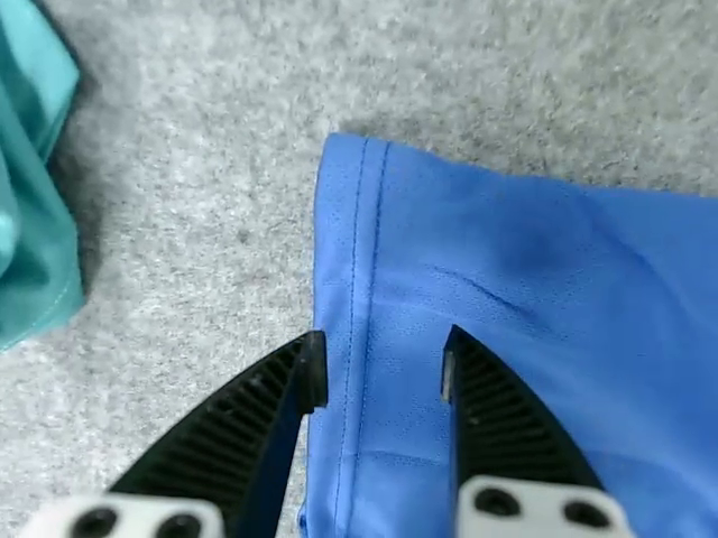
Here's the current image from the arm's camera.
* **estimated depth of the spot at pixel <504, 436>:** 9.0 cm
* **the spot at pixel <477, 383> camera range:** 10.6 cm
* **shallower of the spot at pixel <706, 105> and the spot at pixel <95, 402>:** The spot at pixel <706, 105>
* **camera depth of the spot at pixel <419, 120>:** 13.9 cm
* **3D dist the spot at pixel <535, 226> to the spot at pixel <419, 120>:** 4.4 cm
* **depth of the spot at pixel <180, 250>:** 15.8 cm
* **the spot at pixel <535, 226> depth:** 14.4 cm
